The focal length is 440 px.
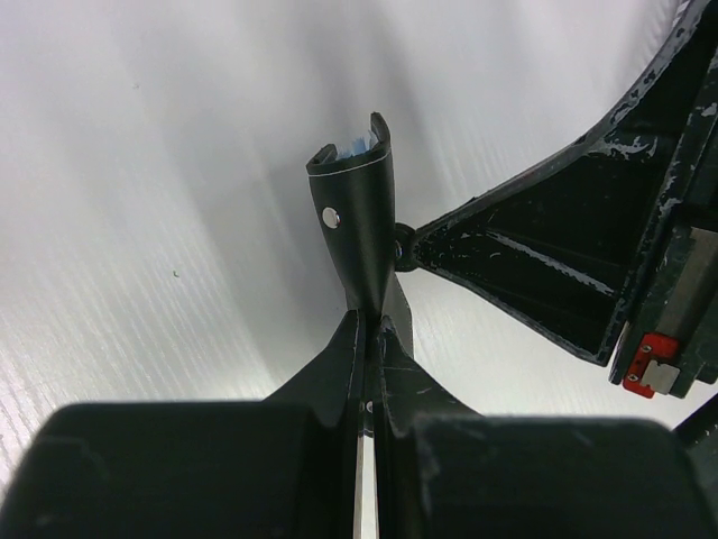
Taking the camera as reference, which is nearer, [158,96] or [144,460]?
[144,460]

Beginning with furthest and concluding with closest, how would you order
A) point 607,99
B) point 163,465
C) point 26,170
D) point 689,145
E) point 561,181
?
point 607,99
point 26,170
point 561,181
point 689,145
point 163,465

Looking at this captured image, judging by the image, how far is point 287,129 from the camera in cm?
20.0

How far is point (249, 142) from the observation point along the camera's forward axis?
0.637 ft

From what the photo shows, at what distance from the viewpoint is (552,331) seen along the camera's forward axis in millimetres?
139

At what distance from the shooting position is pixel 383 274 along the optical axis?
0.137 metres

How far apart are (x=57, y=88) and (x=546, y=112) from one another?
242 millimetres

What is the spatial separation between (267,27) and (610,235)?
165 millimetres

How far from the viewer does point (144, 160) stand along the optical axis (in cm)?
17.9

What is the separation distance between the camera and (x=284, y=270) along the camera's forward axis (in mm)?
203

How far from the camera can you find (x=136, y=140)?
6.99 inches

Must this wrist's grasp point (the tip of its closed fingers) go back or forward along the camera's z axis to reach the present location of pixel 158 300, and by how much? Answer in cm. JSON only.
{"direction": "forward", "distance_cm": 3.5}

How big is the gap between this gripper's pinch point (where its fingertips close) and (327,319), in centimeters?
6.6

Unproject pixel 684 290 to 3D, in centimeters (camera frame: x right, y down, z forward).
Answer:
(7.6, 0.5, 10.3)

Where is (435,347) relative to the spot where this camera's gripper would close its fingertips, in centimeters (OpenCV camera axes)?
(3.7, 2.2, 8.7)

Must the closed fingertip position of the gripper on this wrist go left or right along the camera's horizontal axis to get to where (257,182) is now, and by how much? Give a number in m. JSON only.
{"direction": "left", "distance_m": 0.049}

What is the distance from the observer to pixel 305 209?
205mm

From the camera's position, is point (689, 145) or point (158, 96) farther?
point (158, 96)

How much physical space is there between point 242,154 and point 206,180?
19mm

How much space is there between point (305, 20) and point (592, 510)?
21.9 cm

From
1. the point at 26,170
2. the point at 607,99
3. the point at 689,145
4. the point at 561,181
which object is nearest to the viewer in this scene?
the point at 689,145

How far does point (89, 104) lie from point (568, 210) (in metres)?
0.181

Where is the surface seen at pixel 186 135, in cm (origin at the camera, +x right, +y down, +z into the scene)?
(-7.5, -5.7, 18.4)

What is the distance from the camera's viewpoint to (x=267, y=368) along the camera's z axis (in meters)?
0.203

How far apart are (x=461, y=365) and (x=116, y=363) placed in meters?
0.170

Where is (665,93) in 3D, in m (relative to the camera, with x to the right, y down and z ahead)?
(0.071, -0.041, 0.101)

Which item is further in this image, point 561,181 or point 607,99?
point 607,99
